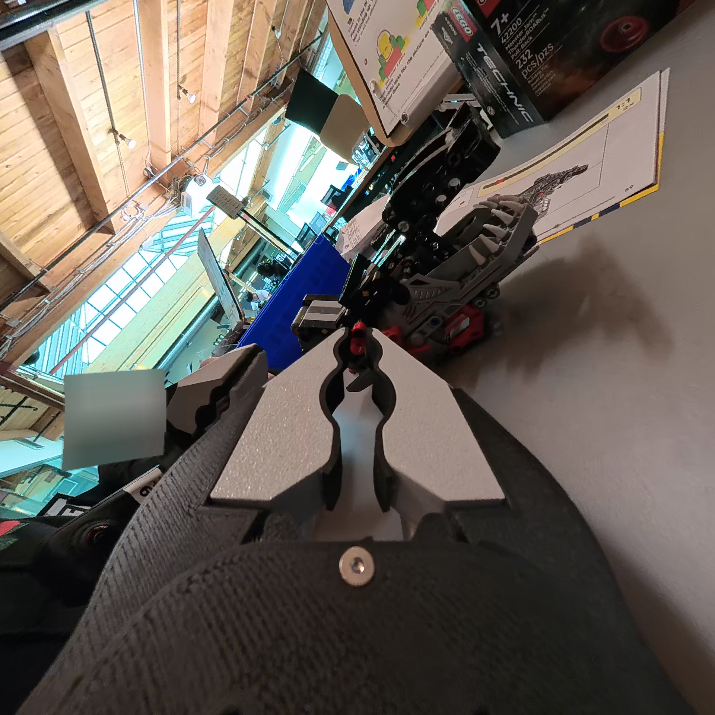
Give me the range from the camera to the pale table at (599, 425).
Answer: Depth: 10.5 cm.
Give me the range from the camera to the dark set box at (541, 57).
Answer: Depth: 25.9 cm.
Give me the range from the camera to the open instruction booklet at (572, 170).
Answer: Depth: 20.9 cm.
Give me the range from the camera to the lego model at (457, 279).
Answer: Depth: 15.9 cm.
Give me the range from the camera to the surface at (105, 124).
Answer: Depth: 358.4 cm.
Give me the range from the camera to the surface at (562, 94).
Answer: Depth: 27.1 cm.
